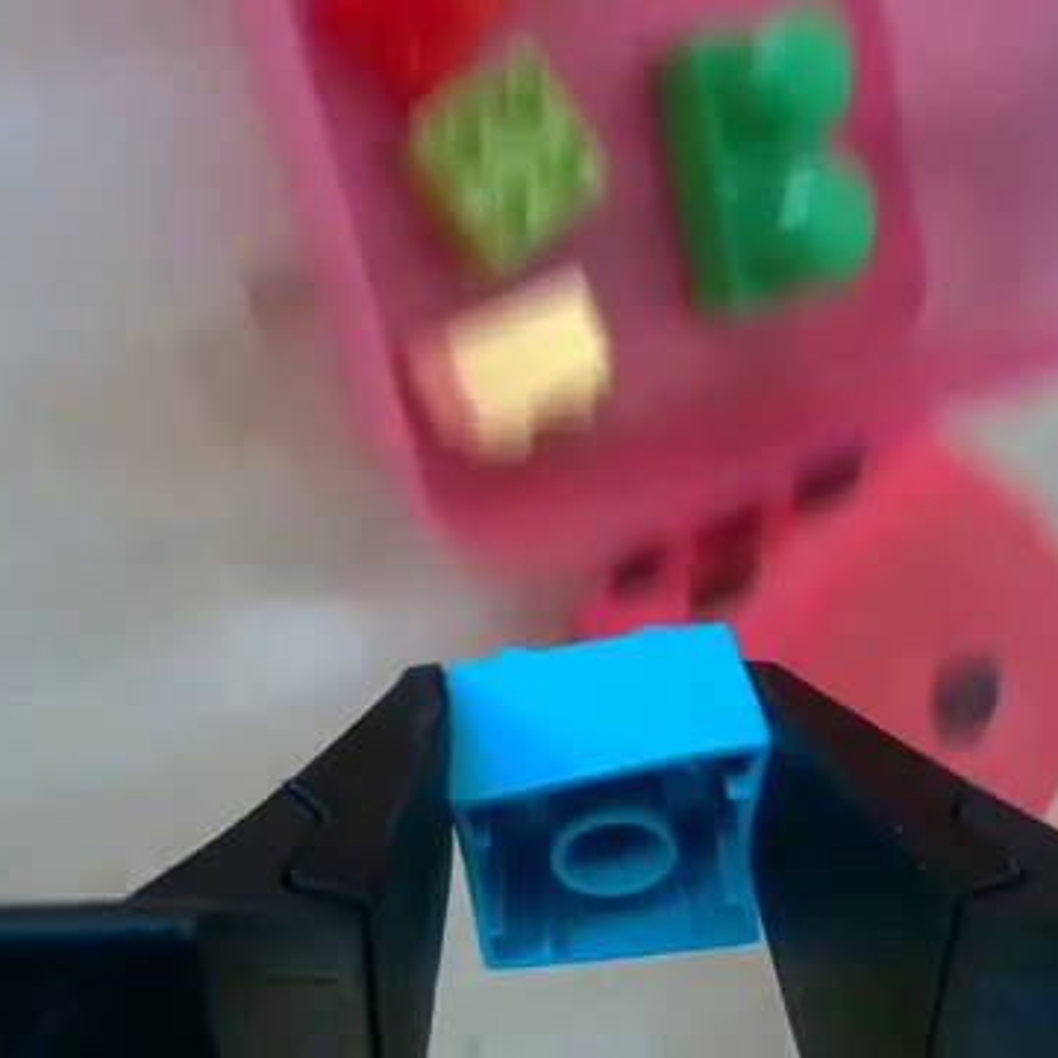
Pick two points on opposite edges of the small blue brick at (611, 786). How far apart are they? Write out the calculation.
Physical size ≈ 3.6 cm
Edge pixels: (595, 641), (631, 956)
Size in the image = √((631 - 595)² + (956 - 641)²) = 317 px
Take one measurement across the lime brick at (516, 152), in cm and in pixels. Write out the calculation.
Physical size ≈ 3.7 cm
Edge pixels: (433, 213), (575, 109)
Size in the image = √((575 - 433)² + (213 - 109)²) = 176 px
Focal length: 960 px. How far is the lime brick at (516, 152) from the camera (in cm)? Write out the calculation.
Depth = focal length · physical size / size in the image = 960 · 3.7 / 176 = 20.2 cm
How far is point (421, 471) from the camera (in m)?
0.220
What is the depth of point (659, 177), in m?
0.233
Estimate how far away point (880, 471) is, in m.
0.182
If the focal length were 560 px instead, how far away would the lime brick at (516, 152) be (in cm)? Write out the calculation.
Depth = focal length · physical size / size in the image = 560 · 3.7 / 176 = 11.8 cm
